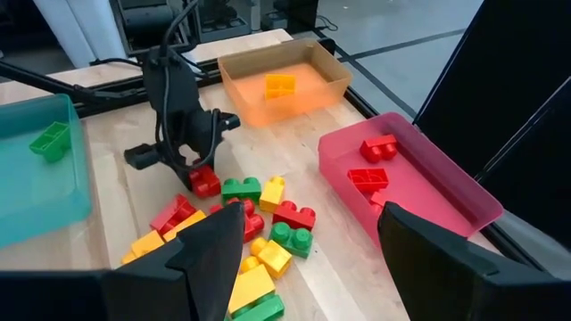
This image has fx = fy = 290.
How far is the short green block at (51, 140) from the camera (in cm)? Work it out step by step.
Actual size ~ 5.0 cm
Edge pixels: (44, 132), (65, 154)
Apparent size = sqrt((65 - 44)**2 + (154 - 132)**2) = 30 px
Depth = focal length * actual size / apparent size = 290 * 5.0 / 30 = 48.3 cm
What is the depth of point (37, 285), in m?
0.034
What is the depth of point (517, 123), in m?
1.282
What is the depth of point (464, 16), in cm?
305.6
